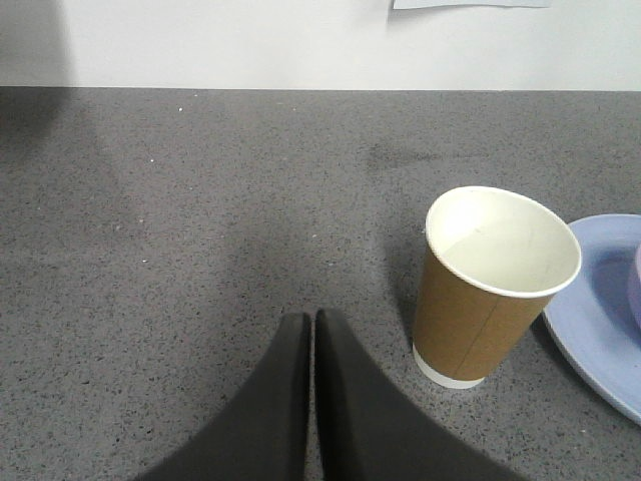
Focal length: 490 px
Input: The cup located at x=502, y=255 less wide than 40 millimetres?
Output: no
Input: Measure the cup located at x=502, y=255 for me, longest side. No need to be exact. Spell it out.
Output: one hundred twenty-nine millimetres
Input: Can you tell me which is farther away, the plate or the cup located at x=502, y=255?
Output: the plate
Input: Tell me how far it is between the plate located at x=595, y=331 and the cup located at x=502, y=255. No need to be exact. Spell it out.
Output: one hundred twenty-four millimetres
